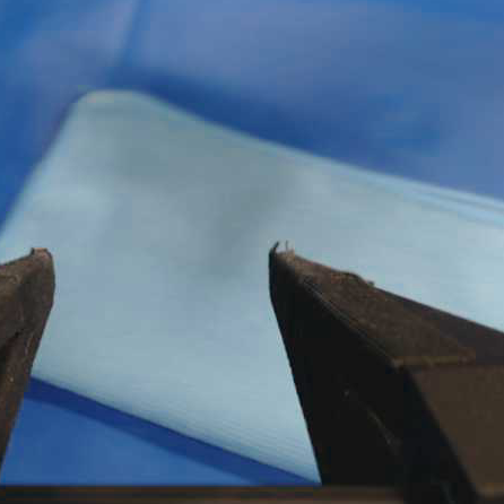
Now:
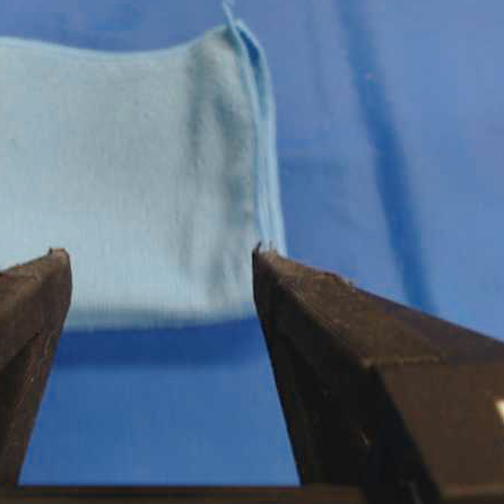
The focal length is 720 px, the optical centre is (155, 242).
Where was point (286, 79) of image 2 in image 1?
out of view
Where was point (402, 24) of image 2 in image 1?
out of view
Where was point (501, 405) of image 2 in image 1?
on the gripper
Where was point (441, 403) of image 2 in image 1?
on the gripper
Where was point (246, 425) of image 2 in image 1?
out of view
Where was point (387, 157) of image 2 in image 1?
out of view
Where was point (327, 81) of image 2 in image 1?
out of view
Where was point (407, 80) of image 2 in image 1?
out of view
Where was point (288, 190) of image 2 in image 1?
out of view
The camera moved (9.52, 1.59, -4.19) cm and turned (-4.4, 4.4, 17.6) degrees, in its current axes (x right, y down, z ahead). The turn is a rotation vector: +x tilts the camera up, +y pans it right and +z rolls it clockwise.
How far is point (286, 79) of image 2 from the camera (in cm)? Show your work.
Same point in image 1: out of view, so can't triangulate
Estimated depth ≈ 33.9 cm
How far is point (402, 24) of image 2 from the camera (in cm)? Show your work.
Same point in image 1: out of view, so can't triangulate
Estimated depth ≈ 34.7 cm
